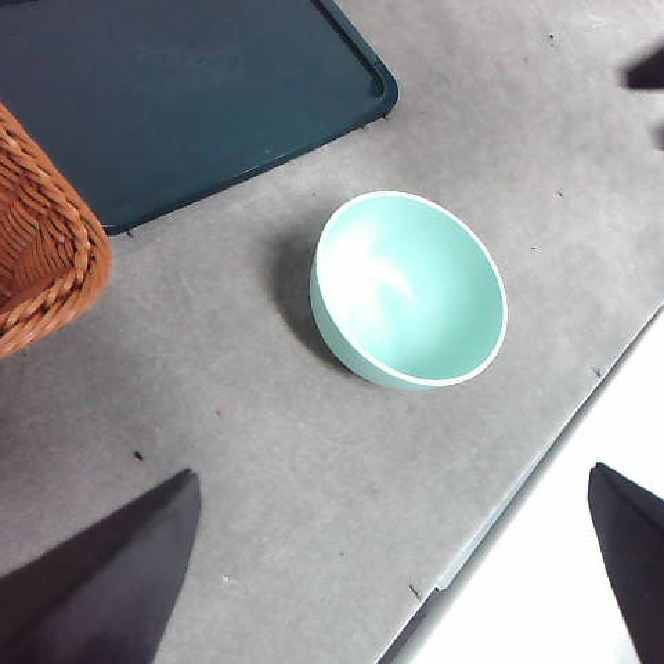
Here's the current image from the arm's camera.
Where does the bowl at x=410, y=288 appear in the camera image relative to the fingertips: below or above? above
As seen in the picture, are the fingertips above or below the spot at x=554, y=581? above
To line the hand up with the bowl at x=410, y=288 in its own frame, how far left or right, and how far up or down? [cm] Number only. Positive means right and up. [0.8, -4.8]
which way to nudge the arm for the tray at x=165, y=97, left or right left
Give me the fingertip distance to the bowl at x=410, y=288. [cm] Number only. 30.1
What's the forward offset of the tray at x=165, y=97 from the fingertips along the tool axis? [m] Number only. 0.307
